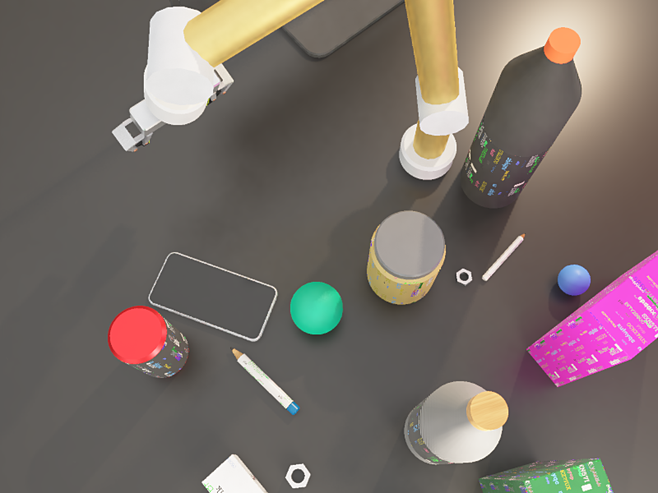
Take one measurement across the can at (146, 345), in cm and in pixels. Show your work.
Actual size ≈ 6.3 cm
Opposite edges: (135, 368), (162, 316)
Size in the image = √((162 − 135)² + (368 − 316)²) = 59 px
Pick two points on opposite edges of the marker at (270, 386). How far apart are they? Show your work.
Actual size ≈ 11.8 cm
Opposite edges: (230, 347), (296, 411)
Size in the image = √((296 − 230)² + (411 − 347)²) = 92 px
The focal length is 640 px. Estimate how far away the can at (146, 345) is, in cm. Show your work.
Distance = focal length × actual size / size in the image = 640 × 6.3 / 59 = 68.3 cm
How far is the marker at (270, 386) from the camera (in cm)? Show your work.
Distance = focal length × actual size / size in the image = 640 × 11.8 / 92 = 82.1 cm
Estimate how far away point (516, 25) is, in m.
0.99
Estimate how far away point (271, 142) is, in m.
0.93
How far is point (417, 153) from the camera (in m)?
0.88
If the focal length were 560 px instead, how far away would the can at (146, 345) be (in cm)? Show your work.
Distance = focal length × actual size / size in the image = 560 × 6.3 / 59 = 59.8 cm
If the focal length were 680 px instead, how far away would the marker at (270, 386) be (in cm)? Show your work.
Distance = focal length × actual size / size in the image = 680 × 11.8 / 92 = 87.2 cm
